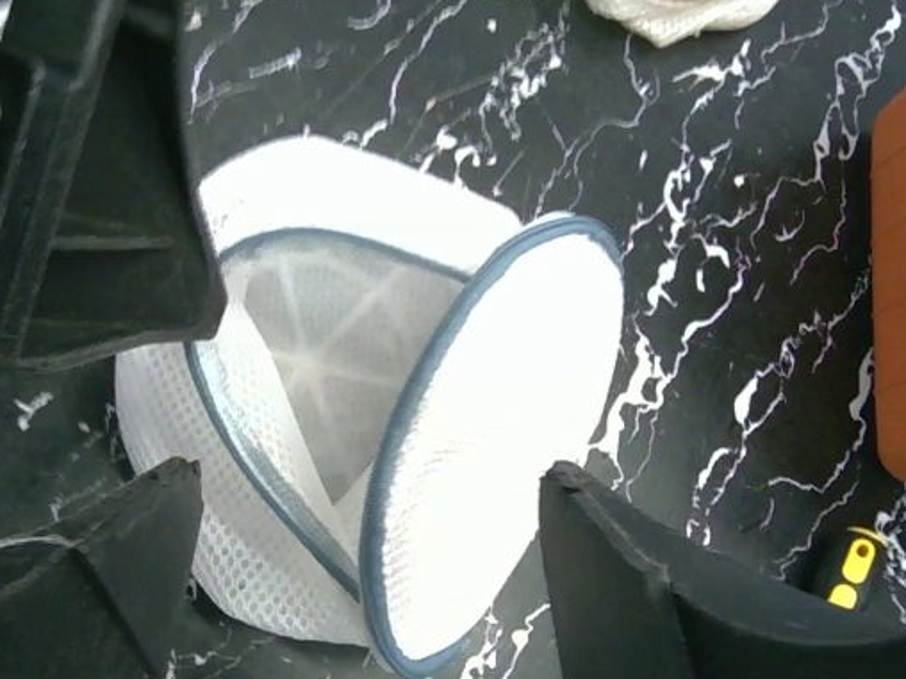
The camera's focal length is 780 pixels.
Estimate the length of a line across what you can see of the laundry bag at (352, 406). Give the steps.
Actual span ≈ 18.1 cm
Edges: (279, 633), (427, 177)
Span in the image = sqrt((427 - 279)^2 + (633 - 177)^2) = 479 px
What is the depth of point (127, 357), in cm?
27.6
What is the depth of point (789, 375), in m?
0.394
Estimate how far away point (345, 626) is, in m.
0.261
